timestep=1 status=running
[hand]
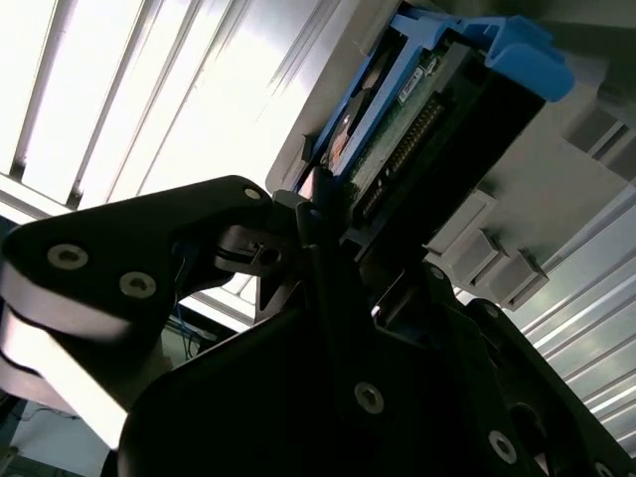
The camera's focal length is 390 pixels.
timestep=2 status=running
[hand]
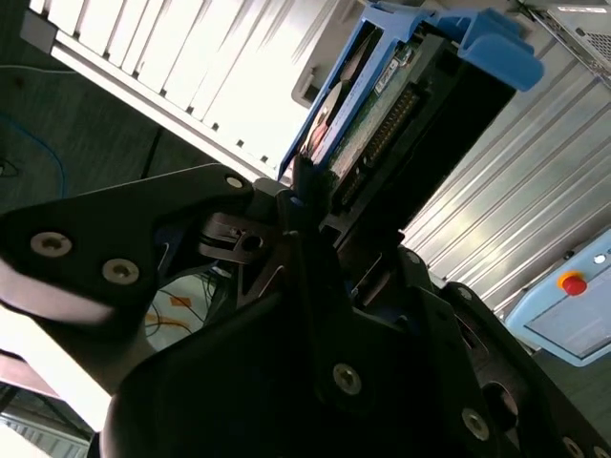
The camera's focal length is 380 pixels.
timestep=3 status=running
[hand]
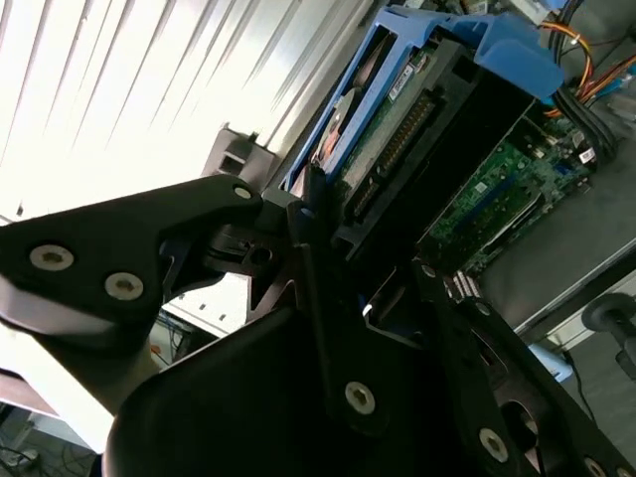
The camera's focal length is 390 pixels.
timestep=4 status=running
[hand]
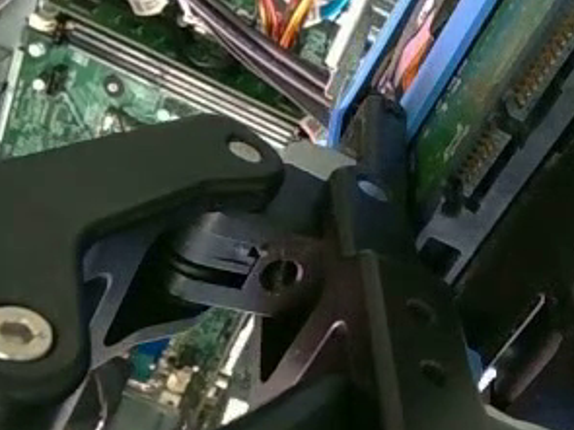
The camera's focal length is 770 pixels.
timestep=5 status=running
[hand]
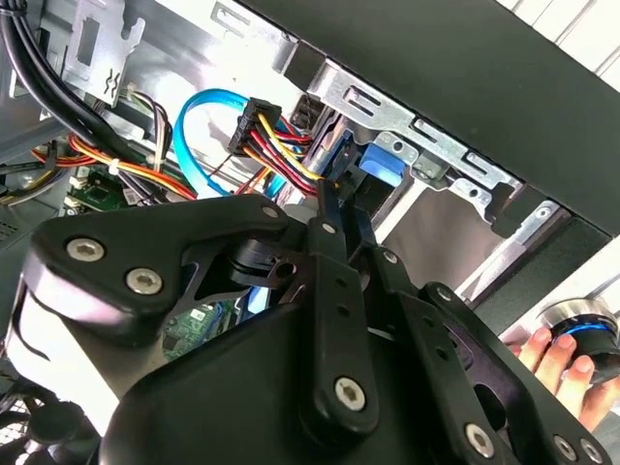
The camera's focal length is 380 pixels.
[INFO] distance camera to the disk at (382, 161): 141 millimeters.
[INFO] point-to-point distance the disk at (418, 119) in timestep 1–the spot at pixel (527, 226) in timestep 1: 200 millimeters.
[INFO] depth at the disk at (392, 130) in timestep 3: 119 millimeters.
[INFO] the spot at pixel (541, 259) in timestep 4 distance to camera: 117 millimeters.
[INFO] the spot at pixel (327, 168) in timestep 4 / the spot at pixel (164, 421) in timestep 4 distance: 383 millimeters.
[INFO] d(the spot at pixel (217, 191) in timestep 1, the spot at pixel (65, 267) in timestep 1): 46 millimeters.
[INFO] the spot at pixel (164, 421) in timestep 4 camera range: 478 millimeters.
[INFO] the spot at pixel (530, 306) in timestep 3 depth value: 466 millimeters.
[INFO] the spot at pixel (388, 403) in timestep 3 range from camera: 70 millimeters.
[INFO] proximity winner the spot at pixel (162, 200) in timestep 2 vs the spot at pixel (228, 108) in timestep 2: The spot at pixel (162, 200) in timestep 2.
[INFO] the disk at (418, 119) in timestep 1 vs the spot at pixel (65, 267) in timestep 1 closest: The spot at pixel (65, 267) in timestep 1.
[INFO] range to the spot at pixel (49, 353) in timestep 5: 71 millimeters.
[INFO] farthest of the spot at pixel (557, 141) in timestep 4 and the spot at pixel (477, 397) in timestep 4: The spot at pixel (557, 141) in timestep 4.
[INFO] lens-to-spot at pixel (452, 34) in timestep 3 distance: 119 millimeters.
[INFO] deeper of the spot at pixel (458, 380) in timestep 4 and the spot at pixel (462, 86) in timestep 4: The spot at pixel (462, 86) in timestep 4.
